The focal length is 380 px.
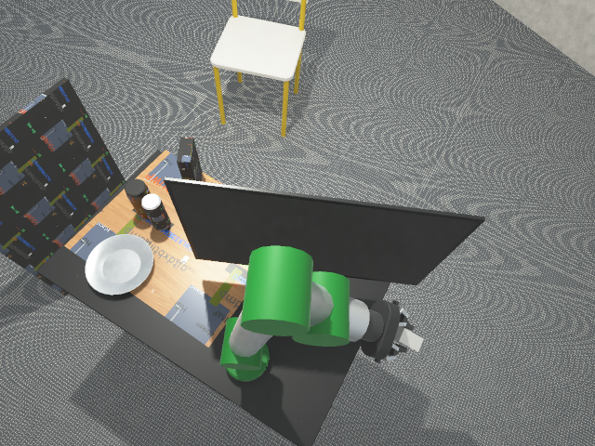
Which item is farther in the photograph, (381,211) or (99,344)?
(99,344)

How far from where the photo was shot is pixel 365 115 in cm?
250.3

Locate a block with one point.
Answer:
[408,338]

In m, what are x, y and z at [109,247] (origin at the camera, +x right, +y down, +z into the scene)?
(-0.548, 0.072, 1.120)

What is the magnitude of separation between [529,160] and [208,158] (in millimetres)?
1988

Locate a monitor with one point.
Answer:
(318,229)

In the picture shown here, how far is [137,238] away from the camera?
1.129m

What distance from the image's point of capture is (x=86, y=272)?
3.507 ft

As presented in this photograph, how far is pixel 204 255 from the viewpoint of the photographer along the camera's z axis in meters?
1.007

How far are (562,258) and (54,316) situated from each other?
2.602 m

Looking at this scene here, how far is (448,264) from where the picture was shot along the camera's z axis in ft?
6.690

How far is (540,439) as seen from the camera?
1.673 meters

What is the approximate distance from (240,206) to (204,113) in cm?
182.9

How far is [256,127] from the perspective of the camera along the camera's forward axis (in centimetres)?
238.7

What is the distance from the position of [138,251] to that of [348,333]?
30.51 inches

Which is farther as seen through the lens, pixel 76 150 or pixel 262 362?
pixel 76 150

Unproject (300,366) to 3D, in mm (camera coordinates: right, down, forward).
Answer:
(9, 379, 1015)

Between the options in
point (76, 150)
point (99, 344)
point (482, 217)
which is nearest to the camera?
point (482, 217)

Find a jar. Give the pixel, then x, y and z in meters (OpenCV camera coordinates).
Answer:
(137, 195), at (-0.446, -0.076, 1.069)

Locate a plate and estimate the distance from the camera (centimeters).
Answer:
(119, 264), 110.6 centimeters

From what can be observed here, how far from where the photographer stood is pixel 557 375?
180.6 cm
